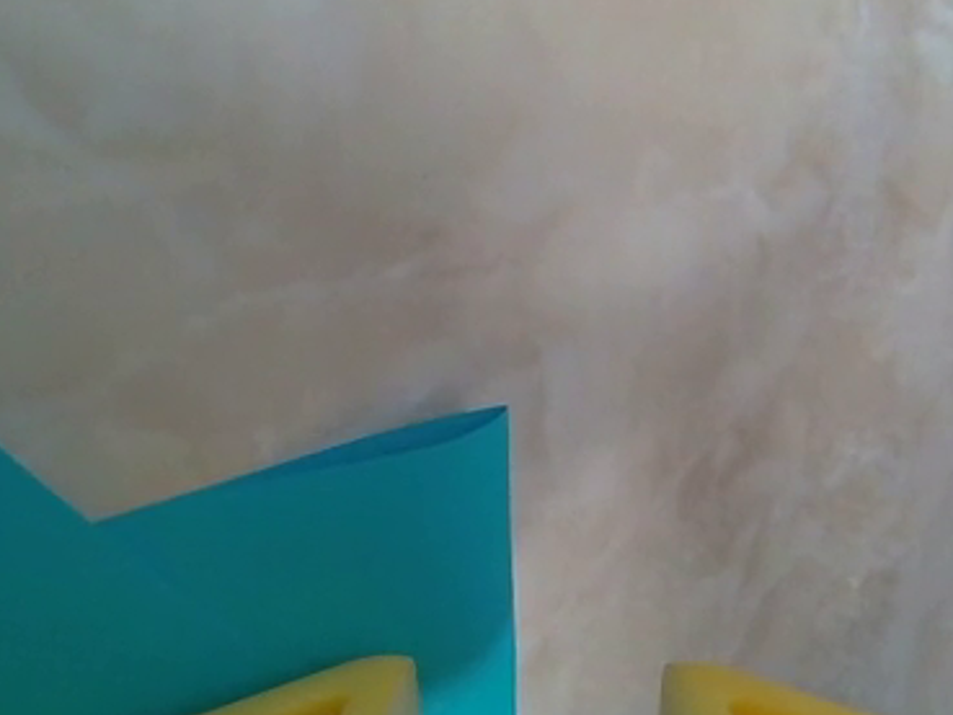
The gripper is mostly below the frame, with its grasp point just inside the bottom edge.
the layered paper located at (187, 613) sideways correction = 1.1 in to the left.
